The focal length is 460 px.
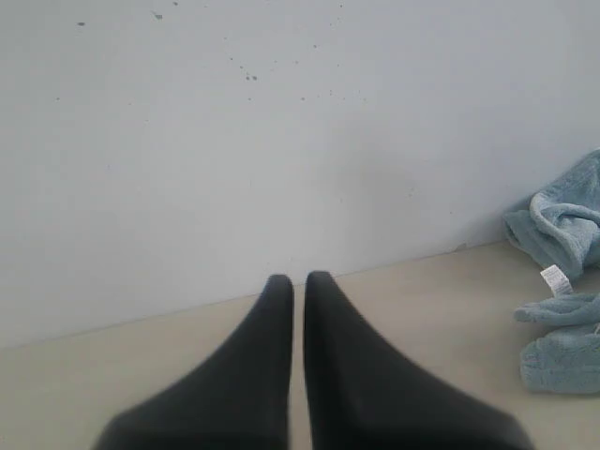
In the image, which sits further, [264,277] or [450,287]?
[264,277]

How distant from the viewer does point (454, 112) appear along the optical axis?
66.2cm

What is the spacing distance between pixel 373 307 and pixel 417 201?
0.19m

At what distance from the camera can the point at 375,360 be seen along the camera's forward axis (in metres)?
0.07

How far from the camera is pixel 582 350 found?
38.8 cm

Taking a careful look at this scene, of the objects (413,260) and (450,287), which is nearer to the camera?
(450,287)

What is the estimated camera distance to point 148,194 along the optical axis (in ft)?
2.07

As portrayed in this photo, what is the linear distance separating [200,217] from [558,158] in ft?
1.79

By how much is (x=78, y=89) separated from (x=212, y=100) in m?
0.16

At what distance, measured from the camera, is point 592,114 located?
69.8 cm

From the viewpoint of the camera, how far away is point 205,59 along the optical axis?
59.4 cm

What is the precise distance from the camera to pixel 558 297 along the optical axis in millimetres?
548

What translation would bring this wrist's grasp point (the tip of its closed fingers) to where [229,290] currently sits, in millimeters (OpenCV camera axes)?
(-104, 96, 568)

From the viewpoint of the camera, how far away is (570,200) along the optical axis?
716 millimetres

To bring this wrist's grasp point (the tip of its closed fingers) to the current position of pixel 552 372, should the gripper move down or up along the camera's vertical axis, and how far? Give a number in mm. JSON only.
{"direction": "down", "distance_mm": 120}

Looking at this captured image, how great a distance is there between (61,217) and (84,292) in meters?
0.11

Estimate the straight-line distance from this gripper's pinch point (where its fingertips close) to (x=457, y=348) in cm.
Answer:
42.7

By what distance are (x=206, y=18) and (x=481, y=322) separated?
49.3cm

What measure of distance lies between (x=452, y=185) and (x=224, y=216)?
1.121 feet

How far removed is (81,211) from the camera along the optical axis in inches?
24.56

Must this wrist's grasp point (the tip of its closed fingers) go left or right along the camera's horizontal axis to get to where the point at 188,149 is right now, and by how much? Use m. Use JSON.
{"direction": "left", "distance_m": 0.149}

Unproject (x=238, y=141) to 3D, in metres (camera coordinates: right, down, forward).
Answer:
(-0.081, -0.086, 0.628)

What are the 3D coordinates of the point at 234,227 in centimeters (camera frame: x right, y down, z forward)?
(-9.1, 3.3, 66.1)

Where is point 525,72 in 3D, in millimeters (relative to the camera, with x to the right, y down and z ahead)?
(323, -187, 661)

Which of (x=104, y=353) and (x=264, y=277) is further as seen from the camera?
(x=264, y=277)
